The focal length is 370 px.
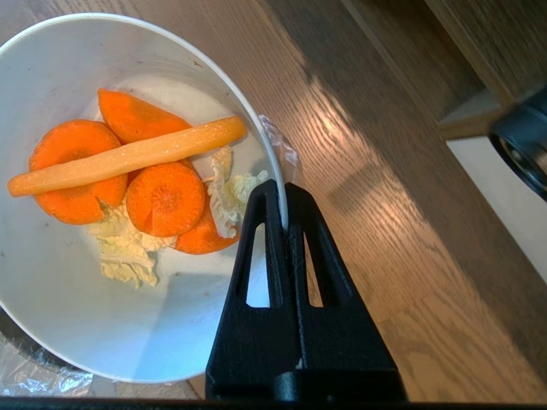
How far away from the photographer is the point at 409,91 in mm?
375

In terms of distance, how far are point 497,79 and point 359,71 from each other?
28.7 cm

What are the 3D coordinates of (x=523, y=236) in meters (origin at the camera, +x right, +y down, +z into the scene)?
(0.235, 0.029, 0.356)

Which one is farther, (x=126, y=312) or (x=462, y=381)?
(x=462, y=381)

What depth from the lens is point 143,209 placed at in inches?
5.23

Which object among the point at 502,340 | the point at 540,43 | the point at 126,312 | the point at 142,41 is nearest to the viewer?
the point at 142,41

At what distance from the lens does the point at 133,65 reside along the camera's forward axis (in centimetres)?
13.0

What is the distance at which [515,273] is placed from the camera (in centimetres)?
49.7

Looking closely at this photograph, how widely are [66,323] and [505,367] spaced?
22.50 inches

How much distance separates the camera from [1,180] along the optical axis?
13.0 centimetres

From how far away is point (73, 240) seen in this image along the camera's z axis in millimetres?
151

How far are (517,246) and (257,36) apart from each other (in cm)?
44.9

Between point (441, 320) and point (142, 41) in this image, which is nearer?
point (142, 41)

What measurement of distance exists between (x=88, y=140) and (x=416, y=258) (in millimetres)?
469

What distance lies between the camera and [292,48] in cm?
50.4

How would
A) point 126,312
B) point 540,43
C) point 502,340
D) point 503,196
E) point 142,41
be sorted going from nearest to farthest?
point 142,41 < point 126,312 < point 540,43 < point 503,196 < point 502,340

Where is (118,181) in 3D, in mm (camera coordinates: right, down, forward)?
(-58, -9, 132)

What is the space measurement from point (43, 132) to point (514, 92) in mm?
253

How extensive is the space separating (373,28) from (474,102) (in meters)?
0.12

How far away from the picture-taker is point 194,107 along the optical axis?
5.63 inches

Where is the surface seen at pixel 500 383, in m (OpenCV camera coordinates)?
(0.309, 0.244, 0.512)

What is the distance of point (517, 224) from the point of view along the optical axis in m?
0.35
